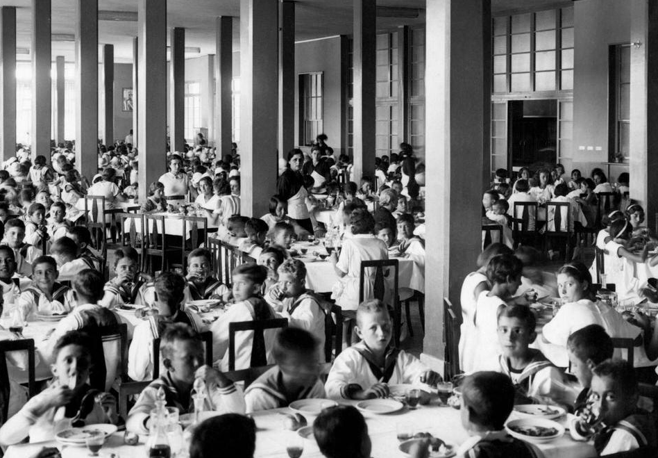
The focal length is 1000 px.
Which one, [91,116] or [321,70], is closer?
[91,116]

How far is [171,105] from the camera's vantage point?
2034 centimetres

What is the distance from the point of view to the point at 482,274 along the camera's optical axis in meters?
5.52

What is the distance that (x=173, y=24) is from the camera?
2178 cm

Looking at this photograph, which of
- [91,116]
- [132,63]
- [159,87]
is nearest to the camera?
[159,87]

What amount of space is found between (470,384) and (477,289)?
242 cm

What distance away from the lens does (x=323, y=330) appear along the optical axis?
5277 millimetres

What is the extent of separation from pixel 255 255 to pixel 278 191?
3063 mm

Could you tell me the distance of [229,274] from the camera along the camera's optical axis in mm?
7375

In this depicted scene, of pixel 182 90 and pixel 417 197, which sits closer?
pixel 417 197

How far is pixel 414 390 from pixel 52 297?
101 inches

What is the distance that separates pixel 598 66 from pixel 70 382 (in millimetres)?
14382

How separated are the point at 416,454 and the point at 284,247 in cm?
447

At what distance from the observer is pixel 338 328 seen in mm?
5308

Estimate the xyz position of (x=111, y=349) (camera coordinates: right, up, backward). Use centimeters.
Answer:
(-103, -57, -473)

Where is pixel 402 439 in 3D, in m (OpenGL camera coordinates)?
(0.25, -0.71, -3.38)

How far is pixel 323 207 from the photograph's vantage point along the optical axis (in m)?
11.5

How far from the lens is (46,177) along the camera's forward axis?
14.3 metres

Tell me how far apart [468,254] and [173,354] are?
377 cm

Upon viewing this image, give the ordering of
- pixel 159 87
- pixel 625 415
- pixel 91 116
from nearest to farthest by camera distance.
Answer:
pixel 625 415 → pixel 159 87 → pixel 91 116

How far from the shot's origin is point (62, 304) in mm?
5510

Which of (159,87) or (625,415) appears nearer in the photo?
(625,415)

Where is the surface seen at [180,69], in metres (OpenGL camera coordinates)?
(-3.05, 3.27, -20.65)
